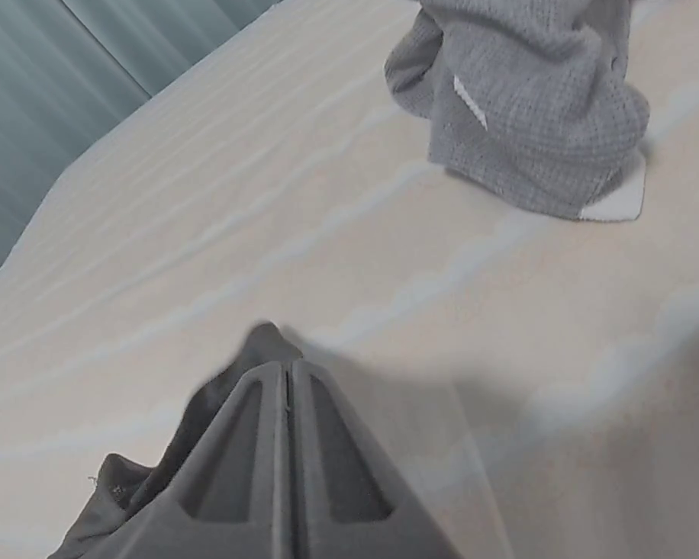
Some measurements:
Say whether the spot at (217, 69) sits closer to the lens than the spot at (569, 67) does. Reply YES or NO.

NO

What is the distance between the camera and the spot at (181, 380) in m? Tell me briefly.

Roughly 0.241 m.

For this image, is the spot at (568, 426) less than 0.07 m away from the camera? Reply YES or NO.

NO

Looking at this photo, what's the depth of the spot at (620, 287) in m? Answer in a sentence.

It's roughly 0.146 m from the lens.

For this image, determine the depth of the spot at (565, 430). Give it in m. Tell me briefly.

Depth: 0.134 m.

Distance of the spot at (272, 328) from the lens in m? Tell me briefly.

Roughly 0.216 m.

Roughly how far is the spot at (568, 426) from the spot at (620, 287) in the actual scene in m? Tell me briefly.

About 0.056 m.

